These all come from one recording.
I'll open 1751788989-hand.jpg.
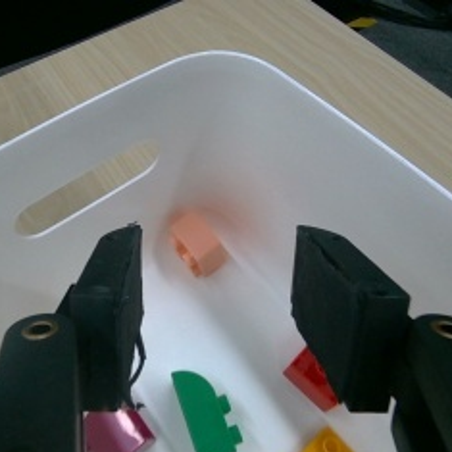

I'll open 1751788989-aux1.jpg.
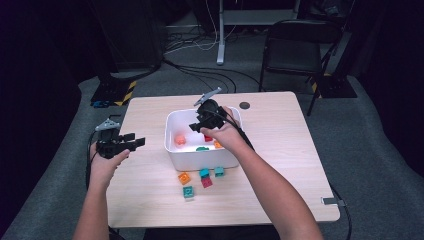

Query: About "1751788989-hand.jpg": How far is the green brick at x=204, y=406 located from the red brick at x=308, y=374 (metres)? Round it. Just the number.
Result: 0.06
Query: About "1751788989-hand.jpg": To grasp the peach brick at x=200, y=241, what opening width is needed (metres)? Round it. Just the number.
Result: 0.03
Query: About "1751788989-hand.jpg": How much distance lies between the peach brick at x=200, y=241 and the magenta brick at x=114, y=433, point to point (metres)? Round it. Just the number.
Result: 0.12
